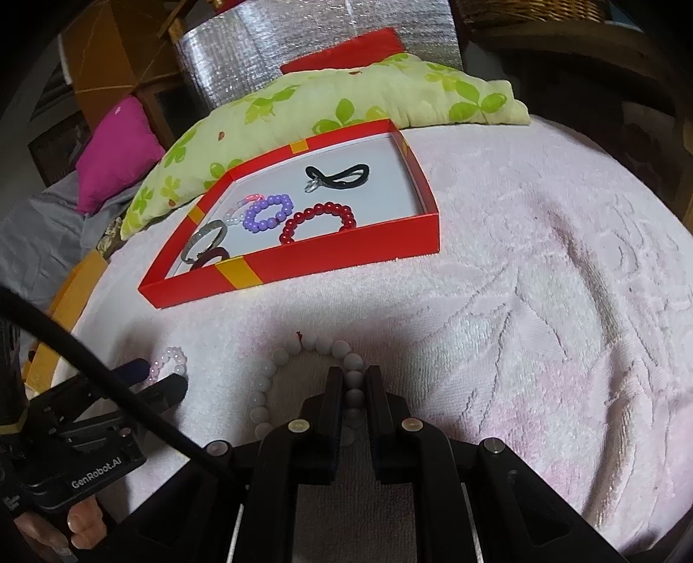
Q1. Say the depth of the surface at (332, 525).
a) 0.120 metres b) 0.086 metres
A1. b)

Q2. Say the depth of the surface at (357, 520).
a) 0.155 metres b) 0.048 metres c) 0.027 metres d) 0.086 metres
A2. d)

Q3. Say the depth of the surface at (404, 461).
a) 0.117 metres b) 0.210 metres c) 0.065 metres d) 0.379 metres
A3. c)

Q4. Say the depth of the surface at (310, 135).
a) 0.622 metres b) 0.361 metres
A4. b)

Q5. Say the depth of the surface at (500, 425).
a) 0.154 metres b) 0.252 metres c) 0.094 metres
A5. c)

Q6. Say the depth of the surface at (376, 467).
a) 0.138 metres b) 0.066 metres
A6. b)

